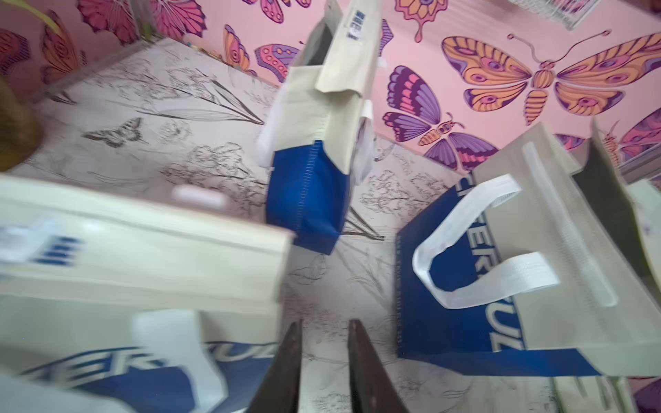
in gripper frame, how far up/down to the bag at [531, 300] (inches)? down: 2.7 inches
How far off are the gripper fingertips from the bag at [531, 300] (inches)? 8.1 inches
